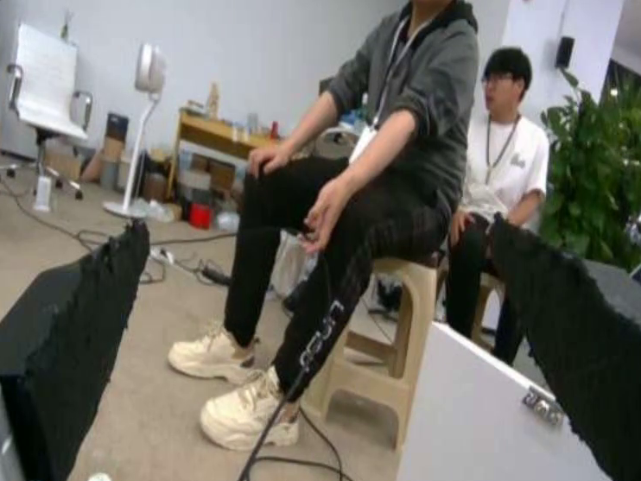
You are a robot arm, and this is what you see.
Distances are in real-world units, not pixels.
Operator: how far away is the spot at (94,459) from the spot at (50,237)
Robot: 5.2 feet
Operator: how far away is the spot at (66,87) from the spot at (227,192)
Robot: 6.0 feet
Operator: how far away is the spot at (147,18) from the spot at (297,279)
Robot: 10.9 feet
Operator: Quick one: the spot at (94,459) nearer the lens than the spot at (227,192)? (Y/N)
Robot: Y
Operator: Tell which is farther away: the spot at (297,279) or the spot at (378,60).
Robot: The spot at (297,279)
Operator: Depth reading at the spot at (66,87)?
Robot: 10.6 feet
